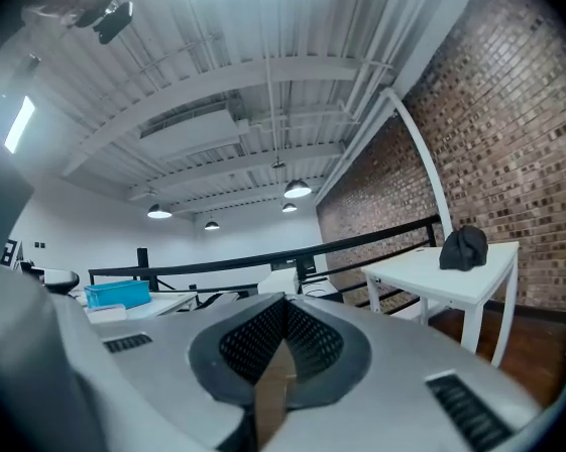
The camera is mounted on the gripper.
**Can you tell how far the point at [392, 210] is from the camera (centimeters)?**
203.0 centimeters

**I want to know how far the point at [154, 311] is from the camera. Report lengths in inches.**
27.2 inches

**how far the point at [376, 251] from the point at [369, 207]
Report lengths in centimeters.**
88.2 centimeters

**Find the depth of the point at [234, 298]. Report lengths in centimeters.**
80.2 centimeters

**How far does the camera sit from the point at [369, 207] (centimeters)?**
264.6 centimeters

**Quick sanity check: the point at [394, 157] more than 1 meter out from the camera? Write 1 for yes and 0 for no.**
1

